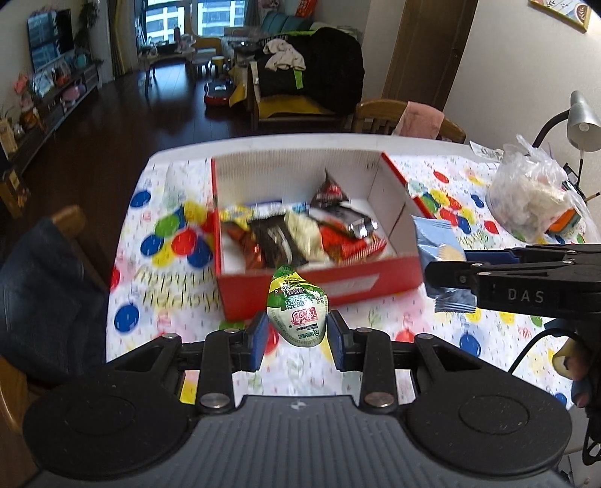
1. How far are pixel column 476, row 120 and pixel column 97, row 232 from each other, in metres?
2.067 metres
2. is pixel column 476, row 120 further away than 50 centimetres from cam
yes
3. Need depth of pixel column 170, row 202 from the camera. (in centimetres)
45.9 centimetres
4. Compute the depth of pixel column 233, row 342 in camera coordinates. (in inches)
4.1 inches
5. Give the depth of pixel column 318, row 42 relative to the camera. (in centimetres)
158.7 centimetres
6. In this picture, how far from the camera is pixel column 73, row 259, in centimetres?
41.3 centimetres
